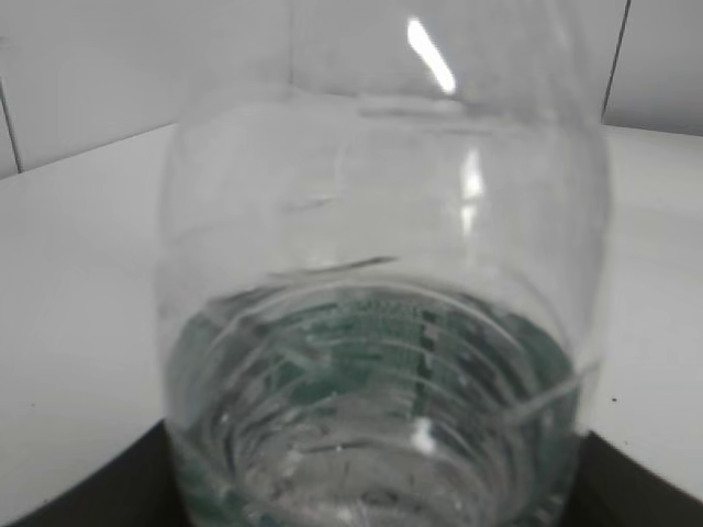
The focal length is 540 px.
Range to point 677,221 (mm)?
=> 371 mm.
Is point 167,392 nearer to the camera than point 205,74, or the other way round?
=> Point 167,392.
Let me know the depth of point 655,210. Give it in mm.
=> 385 mm.
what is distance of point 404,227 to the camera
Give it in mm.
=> 358 mm.
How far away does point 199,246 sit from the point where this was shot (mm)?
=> 314 mm.
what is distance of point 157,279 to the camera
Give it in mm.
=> 281 mm.
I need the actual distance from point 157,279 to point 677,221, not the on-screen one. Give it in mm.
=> 336 mm.
